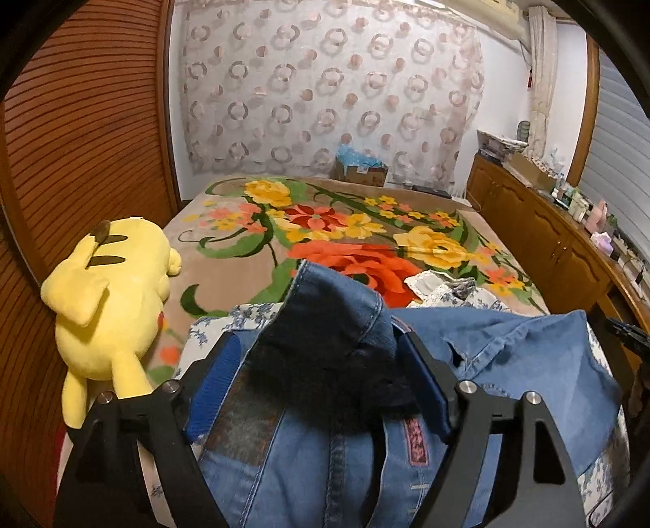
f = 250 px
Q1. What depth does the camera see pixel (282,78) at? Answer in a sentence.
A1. Measured from the camera, pixel (282,78) is 130.3 centimetres away.

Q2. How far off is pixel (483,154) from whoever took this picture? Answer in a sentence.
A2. Pixel (483,154) is at a depth of 157.4 centimetres.

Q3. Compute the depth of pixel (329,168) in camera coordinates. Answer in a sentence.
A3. Relative to the camera, pixel (329,168) sits at a depth of 176.0 centimetres.

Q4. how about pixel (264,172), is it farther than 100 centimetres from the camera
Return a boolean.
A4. True

